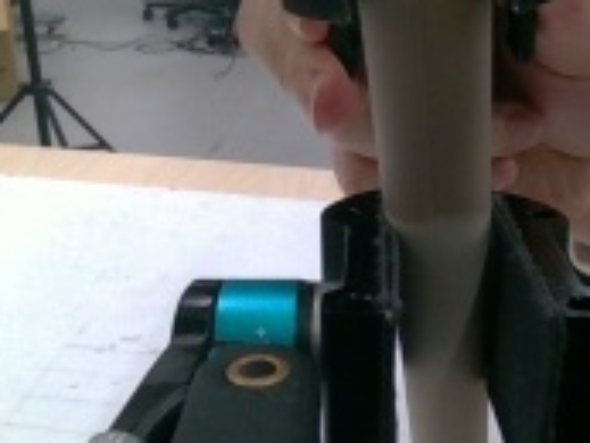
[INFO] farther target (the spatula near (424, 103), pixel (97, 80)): pixel (97, 80)
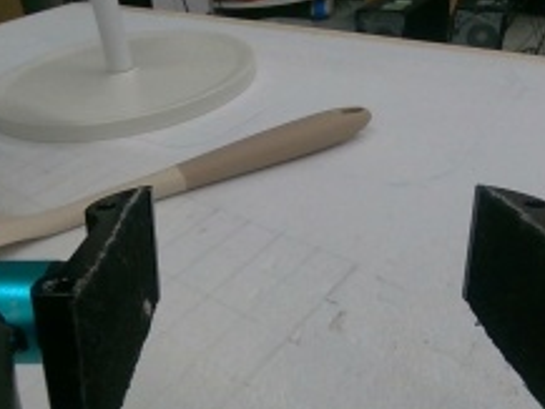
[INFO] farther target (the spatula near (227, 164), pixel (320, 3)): pixel (320, 3)
